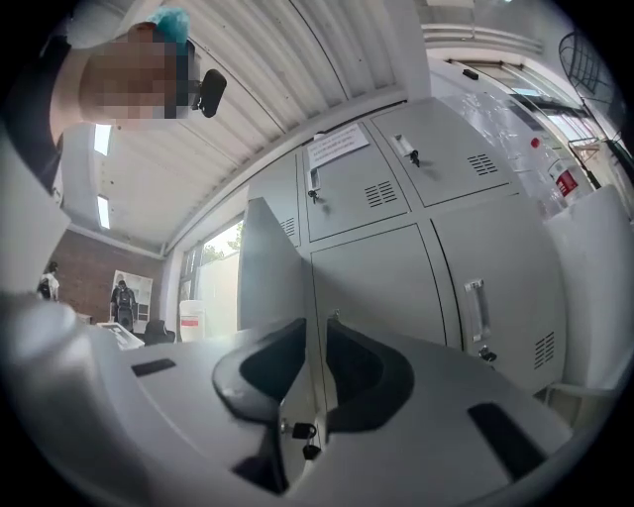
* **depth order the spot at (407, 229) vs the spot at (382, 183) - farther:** the spot at (382, 183)
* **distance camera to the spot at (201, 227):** 89.0 inches
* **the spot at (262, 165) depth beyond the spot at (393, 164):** 45.1 inches
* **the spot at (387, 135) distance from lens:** 14.7 inches
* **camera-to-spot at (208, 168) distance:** 60.9 inches
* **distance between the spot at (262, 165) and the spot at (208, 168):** 31.3 inches
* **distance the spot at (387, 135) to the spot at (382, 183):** 7.9 inches
